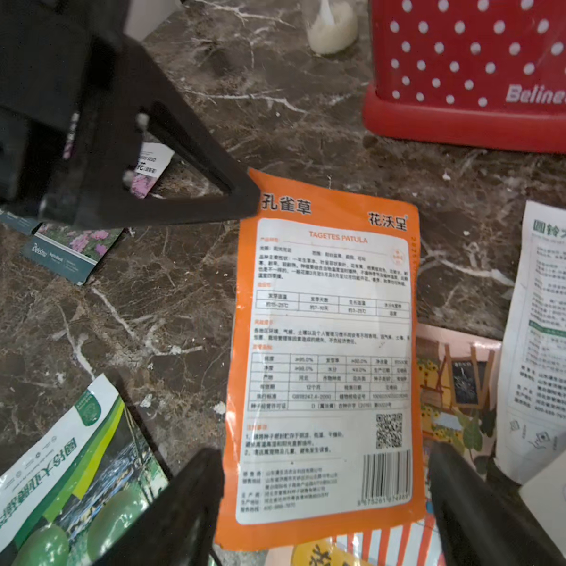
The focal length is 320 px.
The orange-bordered seed packet at 329,343 has a width of 10.2 cm.
From where the picture was taken, the pink-orange shop-drawing packet at 456,372 is about 19.9 cm away.
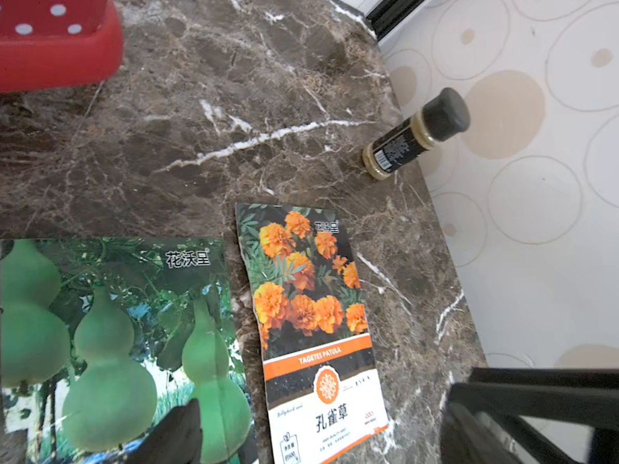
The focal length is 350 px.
The dark-capped spice jar has a width of 3.5 cm.
From where the picture was taken, the orange-flower packet at 309,326 is about 26.4 cm away.
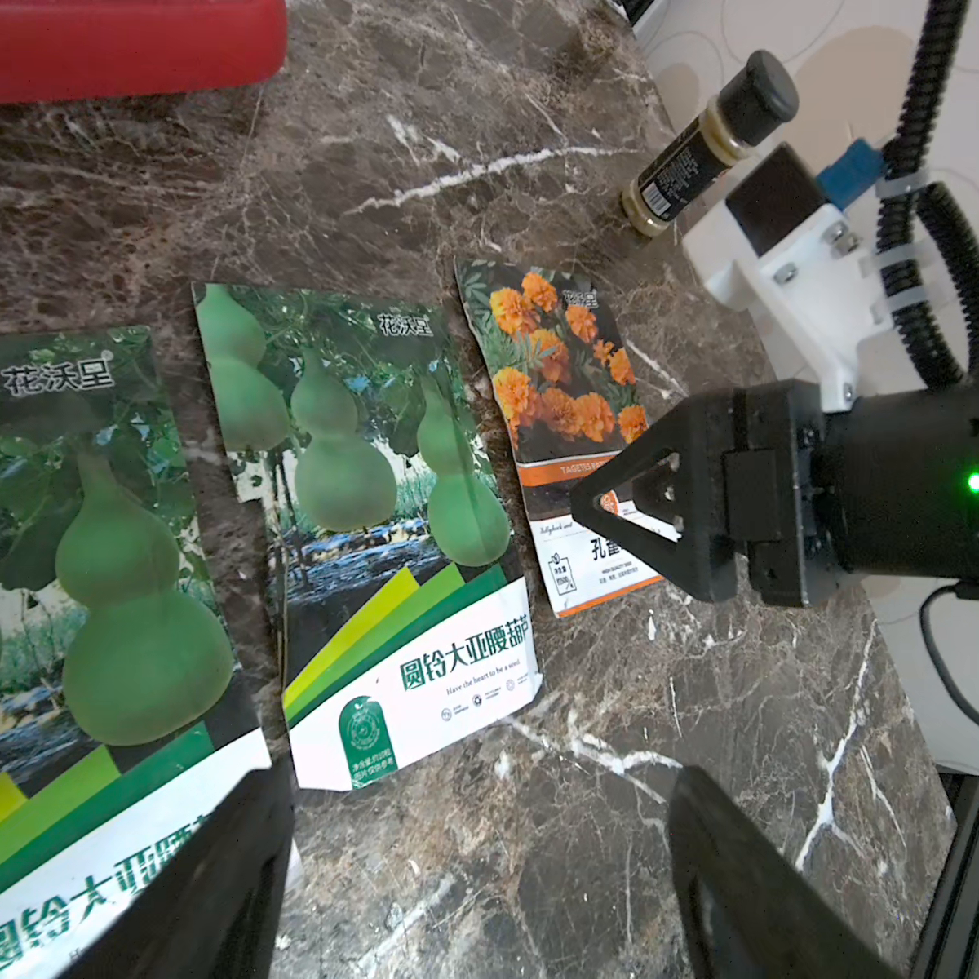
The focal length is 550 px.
The dark-capped spice bottle has a width of 3.5 cm.
From where the picture was taken, the dark-capped spice bottle is about 33.3 cm away.
